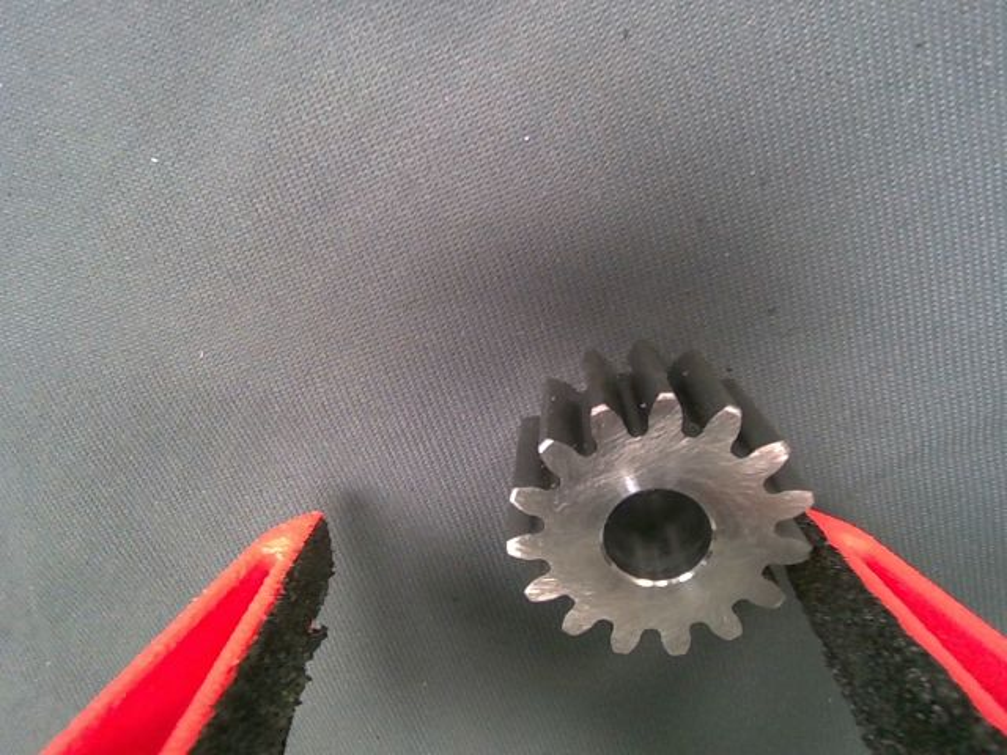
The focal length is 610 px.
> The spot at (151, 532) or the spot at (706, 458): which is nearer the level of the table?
The spot at (151, 532).
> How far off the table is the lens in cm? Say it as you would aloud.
Ten centimetres.
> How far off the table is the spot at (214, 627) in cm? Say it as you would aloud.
Four centimetres.
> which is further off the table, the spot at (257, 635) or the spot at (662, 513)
The spot at (257, 635).
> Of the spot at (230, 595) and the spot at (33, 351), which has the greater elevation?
The spot at (230, 595).
